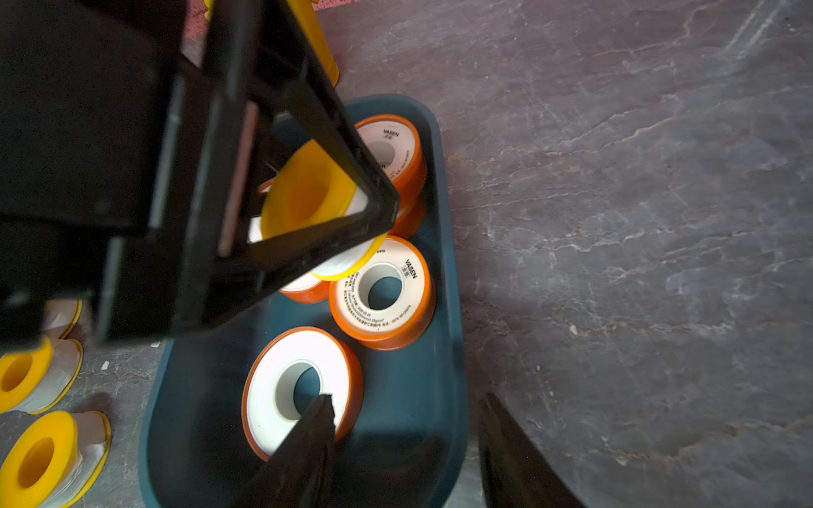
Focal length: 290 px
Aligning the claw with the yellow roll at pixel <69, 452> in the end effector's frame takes 22.5 cm to the left and 11.3 cm down.
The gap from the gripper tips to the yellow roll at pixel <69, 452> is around 25.7 cm.
